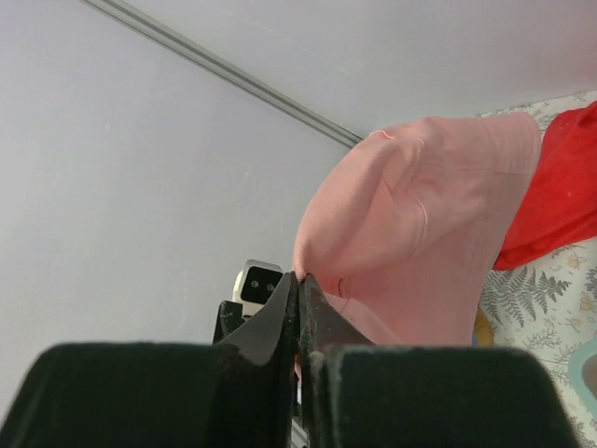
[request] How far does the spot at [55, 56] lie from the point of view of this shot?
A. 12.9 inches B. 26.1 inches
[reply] B
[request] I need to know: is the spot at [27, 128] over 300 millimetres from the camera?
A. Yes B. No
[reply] A
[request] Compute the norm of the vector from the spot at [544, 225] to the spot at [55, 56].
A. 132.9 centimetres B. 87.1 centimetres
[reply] B
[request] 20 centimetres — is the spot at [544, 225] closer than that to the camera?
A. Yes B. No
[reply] B
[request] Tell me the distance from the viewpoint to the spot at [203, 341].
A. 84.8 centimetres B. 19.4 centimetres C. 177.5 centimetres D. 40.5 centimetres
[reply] A
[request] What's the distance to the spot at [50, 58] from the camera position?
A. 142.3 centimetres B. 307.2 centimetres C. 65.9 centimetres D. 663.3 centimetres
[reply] C
